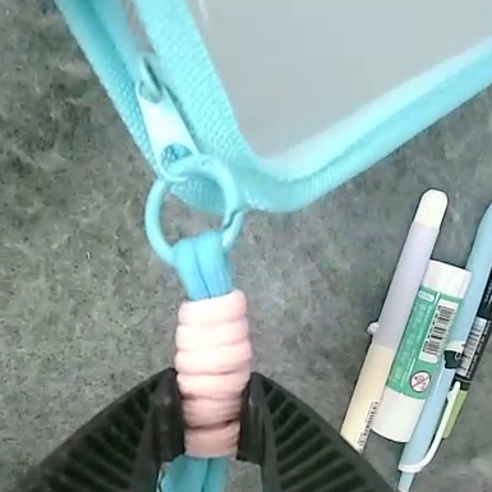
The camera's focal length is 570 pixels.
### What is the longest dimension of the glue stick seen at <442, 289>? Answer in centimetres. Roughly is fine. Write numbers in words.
eight centimetres

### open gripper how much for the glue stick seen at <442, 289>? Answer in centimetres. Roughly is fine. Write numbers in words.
two centimetres

